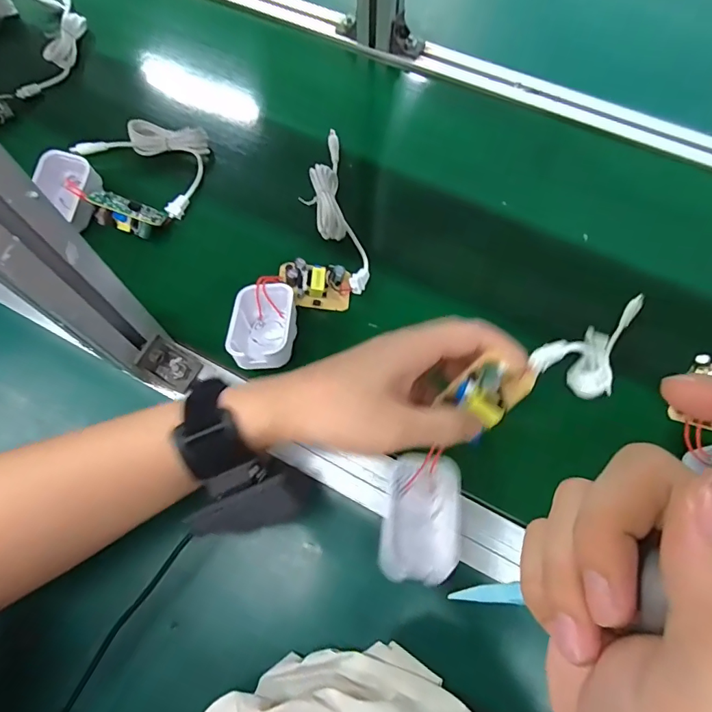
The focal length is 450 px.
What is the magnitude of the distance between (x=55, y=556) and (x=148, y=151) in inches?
15.14

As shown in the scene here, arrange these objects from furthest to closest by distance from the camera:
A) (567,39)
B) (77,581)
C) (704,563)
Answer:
(567,39) → (77,581) → (704,563)

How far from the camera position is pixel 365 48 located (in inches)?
20.71

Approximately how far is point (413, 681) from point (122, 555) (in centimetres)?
20.7

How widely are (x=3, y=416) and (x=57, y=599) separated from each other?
246 mm

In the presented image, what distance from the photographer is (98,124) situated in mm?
578

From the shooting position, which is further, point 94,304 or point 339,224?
point 339,224

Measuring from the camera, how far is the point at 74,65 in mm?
524

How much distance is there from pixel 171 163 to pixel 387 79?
0.275m

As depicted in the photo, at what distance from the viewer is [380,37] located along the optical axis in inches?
19.95

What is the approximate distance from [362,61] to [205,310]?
1.166ft

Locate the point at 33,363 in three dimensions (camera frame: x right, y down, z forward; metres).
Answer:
(-0.339, 0.008, 0.477)

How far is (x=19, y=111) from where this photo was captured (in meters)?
0.491

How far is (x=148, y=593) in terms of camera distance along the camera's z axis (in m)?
0.277

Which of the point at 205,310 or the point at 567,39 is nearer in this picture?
the point at 205,310

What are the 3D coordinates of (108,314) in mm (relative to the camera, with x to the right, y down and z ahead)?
(-162, -27, 297)

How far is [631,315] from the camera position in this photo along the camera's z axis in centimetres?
38.0

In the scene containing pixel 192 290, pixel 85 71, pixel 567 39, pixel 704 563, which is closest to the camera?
pixel 704 563

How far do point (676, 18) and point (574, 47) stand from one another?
4.54 inches

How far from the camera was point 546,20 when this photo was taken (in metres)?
0.614

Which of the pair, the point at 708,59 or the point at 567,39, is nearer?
the point at 708,59

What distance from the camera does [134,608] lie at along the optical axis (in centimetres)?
27.4

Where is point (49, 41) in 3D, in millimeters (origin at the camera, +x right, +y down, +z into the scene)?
(-342, -351, 507)
